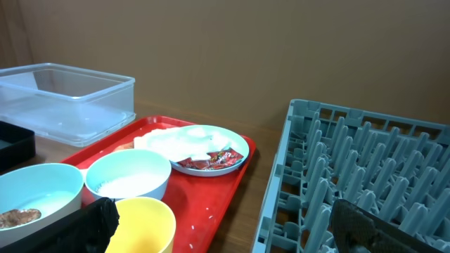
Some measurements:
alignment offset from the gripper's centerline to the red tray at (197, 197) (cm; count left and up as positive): +4.1, -18.3
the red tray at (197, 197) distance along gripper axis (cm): 20.9
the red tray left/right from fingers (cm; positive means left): +4.1
